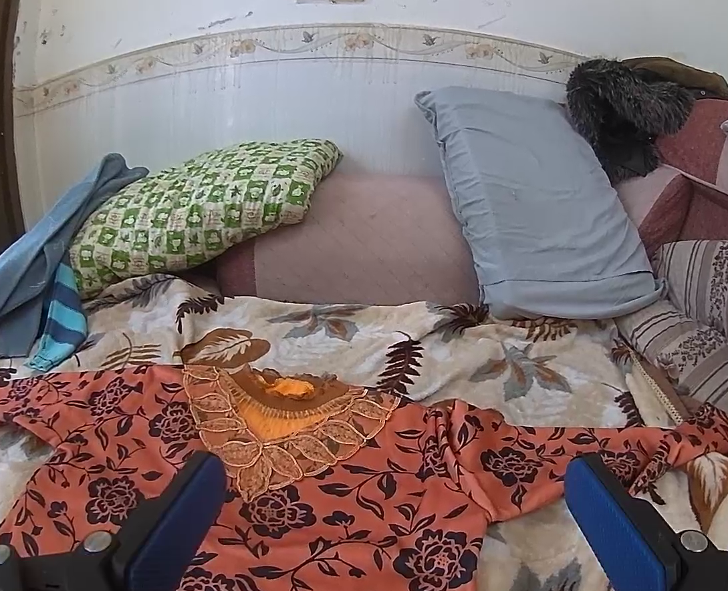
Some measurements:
- Which is farther away in this picture, the spot at (621, 195) or the spot at (143, 559)?
= spot at (621, 195)
- Which one is deeper in the image, the spot at (296, 224) or the spot at (172, 83)?
= spot at (172, 83)
- Give the depth of the spot at (166, 91) relative to the camera. (in cm) Number only.
= 95
- The spot at (78, 95) — depth? (in cm) Number only.
= 94
